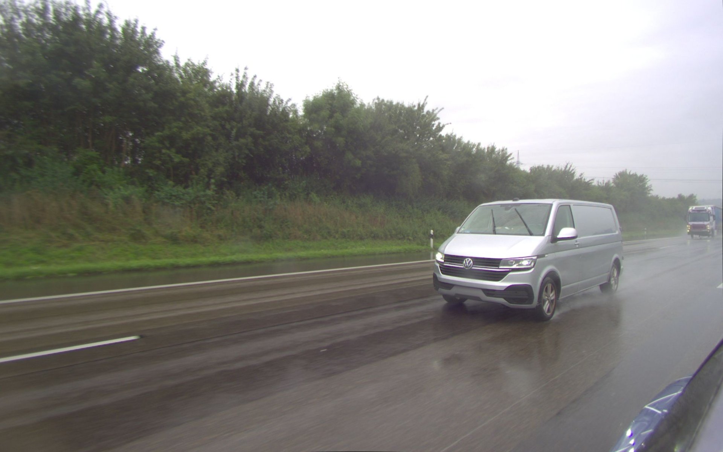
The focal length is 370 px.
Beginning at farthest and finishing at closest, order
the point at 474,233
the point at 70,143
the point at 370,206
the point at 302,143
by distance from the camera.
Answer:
the point at 370,206 → the point at 302,143 → the point at 70,143 → the point at 474,233

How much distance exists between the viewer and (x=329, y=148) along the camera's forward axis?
26.7 metres

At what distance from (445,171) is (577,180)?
30.0 m

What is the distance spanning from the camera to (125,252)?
13.6m

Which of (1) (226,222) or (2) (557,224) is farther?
(1) (226,222)

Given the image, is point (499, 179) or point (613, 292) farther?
point (499, 179)

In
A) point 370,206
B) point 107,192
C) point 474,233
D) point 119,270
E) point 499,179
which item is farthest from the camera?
point 499,179

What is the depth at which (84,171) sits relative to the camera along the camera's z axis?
16.5 m

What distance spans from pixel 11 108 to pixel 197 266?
10755mm

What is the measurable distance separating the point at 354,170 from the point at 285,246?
901 centimetres

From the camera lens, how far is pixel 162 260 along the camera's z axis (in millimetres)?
12195

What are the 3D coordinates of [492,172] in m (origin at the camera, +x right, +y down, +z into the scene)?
(12.51, -4.37, 34.40)

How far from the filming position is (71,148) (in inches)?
668

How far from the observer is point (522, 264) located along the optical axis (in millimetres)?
5770

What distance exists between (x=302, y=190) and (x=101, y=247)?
1162 centimetres

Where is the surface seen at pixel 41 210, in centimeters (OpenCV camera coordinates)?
(-1120, -38, 1328)

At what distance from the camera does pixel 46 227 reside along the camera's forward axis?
1306cm

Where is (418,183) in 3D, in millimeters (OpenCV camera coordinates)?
(4683, -2764, 28146)

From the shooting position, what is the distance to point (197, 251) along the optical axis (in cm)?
1509

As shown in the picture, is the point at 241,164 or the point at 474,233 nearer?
the point at 474,233

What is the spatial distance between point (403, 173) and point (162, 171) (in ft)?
51.3

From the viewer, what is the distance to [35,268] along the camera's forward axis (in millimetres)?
10134

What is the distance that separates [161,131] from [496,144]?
103 ft
